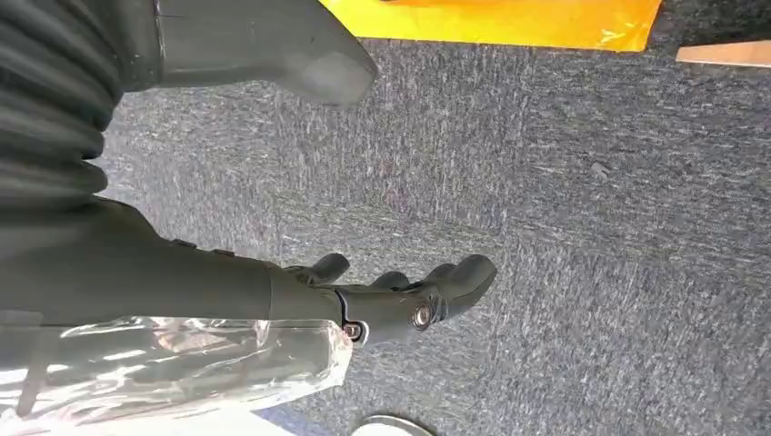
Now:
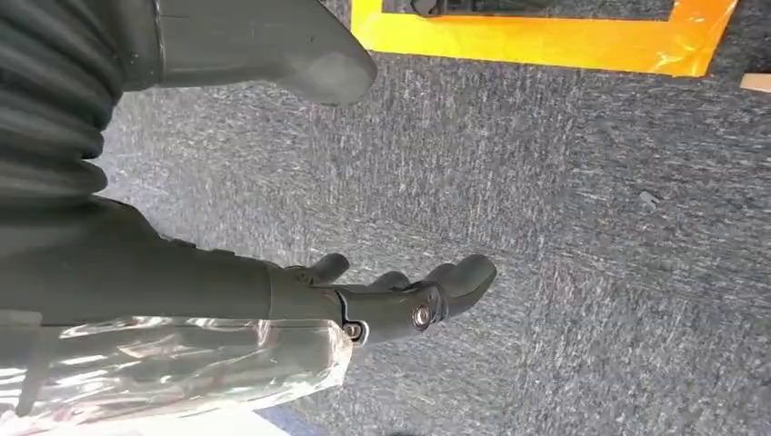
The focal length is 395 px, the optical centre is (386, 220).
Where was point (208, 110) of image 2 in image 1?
[171, 101]
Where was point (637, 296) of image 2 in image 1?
[594, 263]
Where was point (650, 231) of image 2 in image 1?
[603, 200]
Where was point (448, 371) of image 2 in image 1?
[423, 348]
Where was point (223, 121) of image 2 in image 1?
[187, 111]
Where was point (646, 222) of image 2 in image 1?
[599, 192]
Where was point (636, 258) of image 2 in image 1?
[592, 226]
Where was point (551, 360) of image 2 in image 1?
[519, 329]
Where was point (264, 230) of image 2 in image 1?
[235, 220]
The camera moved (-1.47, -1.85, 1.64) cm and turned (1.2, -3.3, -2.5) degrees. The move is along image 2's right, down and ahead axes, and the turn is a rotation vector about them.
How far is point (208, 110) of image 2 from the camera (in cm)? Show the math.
Match in image 1: (171, 101)
Lens distortion: small
Corrected for the turn = (171, 101) rotated by (-1.2, 3.3, 2.5) degrees = (206, 105)
Parallax in y = 105 - 110 = -5 px, too small to triangulate
Estimated depth ~ 94.0 cm
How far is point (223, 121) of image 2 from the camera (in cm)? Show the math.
Match in image 1: (187, 111)
Lens distortion: small
Corrected for the turn = (187, 111) rotated by (-1.2, 3.3, 2.5) degrees = (220, 115)
Parallax in y = 115 - 121 = -6 px, too small to triangulate
Estimated depth ~ 92.6 cm
